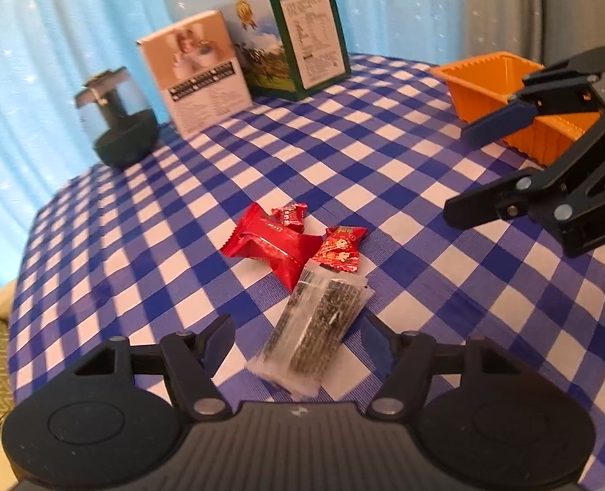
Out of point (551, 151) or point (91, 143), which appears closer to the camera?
point (551, 151)

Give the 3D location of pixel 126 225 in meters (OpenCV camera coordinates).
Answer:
(-0.208, -0.023, 0.316)

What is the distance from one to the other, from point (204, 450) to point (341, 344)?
14.7 centimetres

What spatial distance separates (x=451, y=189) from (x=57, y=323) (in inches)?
16.51

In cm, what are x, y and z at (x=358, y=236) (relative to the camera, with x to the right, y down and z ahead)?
(4.2, -0.7, 22.8)

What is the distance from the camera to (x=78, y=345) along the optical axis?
21.6cm

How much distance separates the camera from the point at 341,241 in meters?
0.214

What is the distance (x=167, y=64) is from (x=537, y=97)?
457mm

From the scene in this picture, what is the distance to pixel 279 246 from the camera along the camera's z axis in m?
0.212

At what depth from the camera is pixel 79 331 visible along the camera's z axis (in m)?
0.226

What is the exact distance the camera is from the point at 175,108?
41.3 centimetres

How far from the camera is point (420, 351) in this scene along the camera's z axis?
84 millimetres

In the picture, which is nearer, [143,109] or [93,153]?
[143,109]

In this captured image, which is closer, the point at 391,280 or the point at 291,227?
the point at 391,280

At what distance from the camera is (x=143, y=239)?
0.291 m

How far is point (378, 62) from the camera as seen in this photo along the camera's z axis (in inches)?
20.21

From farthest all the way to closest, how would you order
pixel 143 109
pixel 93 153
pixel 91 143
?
pixel 93 153, pixel 143 109, pixel 91 143

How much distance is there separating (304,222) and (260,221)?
5.1cm

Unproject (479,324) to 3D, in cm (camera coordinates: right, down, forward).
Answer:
(11.4, 5.1, 16.8)

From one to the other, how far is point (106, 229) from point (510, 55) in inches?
25.01

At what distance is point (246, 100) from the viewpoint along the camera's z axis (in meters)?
0.465

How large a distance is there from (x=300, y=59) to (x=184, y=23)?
19.1cm

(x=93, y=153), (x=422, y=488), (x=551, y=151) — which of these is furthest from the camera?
(x=93, y=153)
